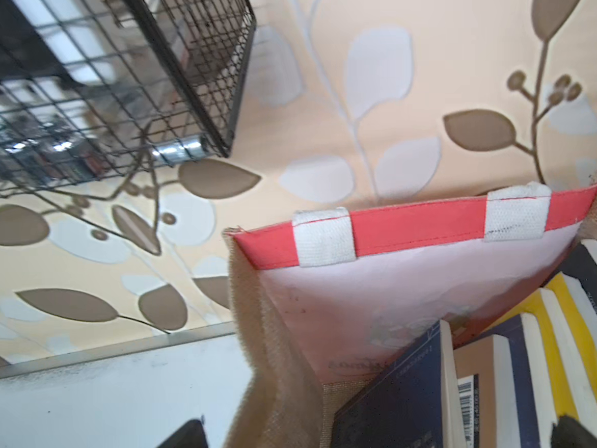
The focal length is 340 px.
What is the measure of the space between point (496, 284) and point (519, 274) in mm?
18

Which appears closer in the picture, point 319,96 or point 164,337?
point 319,96

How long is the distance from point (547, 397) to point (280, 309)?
0.19 m

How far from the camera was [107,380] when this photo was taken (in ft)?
1.85

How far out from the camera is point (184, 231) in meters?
0.45

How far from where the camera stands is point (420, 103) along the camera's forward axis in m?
0.32

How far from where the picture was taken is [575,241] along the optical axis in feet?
0.67

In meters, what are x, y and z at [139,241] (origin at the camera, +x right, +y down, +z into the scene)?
(-0.187, 0.022, 0.473)

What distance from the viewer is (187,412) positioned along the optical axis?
469 mm

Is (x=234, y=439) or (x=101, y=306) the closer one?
(x=234, y=439)

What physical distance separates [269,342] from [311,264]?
0.06 meters

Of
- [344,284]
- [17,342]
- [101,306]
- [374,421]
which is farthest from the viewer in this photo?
[17,342]

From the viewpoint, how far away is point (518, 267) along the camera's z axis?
224 mm

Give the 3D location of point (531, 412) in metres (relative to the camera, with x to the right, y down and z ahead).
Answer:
(0.131, 0.099, 0.164)

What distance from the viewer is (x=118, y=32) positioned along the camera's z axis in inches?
6.04

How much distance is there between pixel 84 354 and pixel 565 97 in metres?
0.75

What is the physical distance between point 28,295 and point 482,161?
0.62 meters

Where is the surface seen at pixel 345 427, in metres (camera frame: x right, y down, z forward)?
(0.048, 0.189, 0.327)

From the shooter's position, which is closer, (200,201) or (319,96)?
(319,96)

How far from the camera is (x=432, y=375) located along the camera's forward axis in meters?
0.23

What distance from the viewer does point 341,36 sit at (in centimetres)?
29.9

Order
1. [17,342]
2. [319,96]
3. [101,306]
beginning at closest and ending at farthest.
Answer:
[319,96]
[101,306]
[17,342]

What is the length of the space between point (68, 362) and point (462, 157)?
66.4 cm
